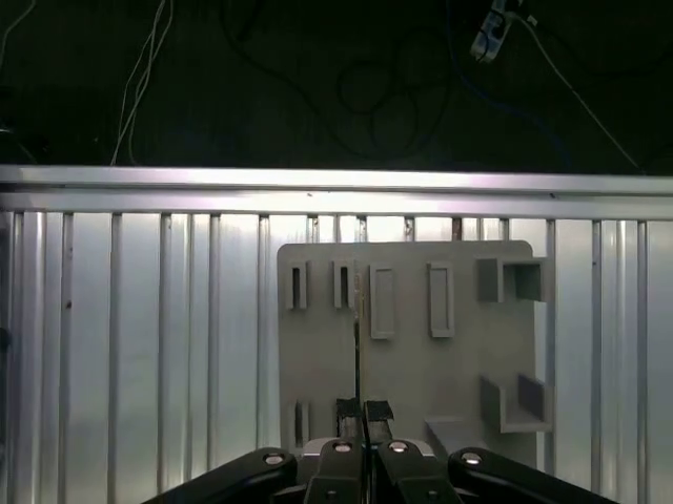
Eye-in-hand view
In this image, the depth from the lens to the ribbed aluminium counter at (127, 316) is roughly 337 millimeters.
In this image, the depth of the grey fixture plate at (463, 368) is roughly 334 millimeters.
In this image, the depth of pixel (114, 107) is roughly 1166 millimeters.
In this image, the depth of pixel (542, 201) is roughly 348 millimeters.
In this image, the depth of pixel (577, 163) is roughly 1191 millimeters.
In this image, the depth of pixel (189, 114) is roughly 1168 millimeters.
